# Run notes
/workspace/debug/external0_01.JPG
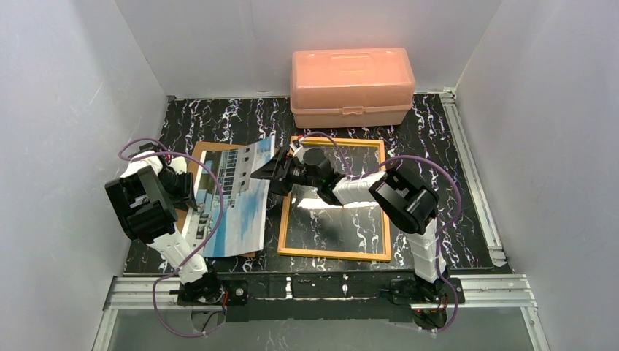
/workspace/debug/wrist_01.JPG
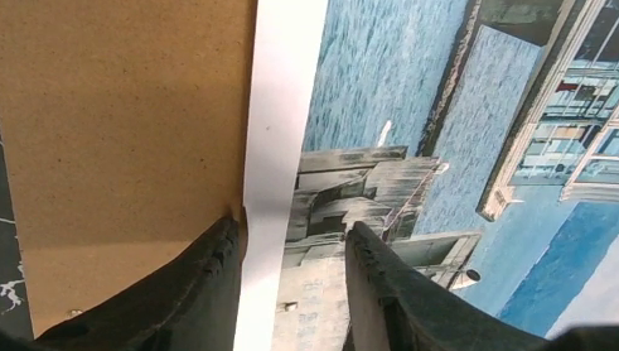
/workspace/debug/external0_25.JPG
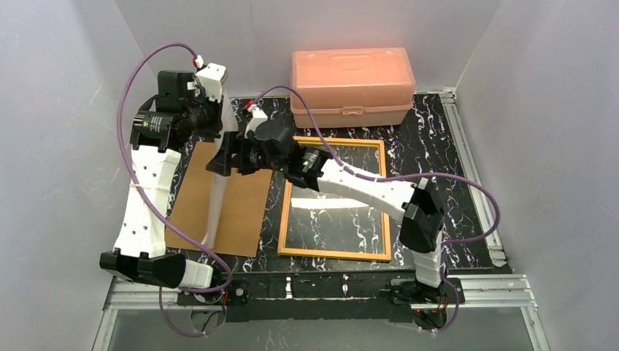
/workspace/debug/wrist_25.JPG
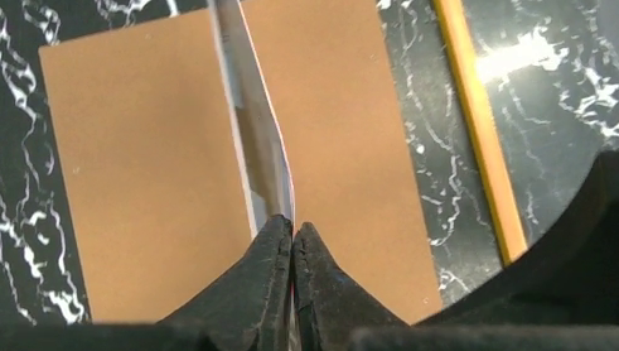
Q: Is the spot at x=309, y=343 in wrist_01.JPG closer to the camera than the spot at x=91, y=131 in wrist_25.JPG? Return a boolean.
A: true
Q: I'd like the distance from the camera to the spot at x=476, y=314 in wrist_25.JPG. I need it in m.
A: 0.184
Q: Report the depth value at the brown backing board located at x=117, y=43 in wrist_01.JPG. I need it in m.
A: 0.104
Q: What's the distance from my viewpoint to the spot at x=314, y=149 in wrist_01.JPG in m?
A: 0.136
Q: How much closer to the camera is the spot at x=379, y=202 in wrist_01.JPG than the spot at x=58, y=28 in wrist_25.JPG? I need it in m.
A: 0.329
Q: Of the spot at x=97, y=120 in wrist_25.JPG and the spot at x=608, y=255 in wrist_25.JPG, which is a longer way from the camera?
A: spot at x=97, y=120 in wrist_25.JPG
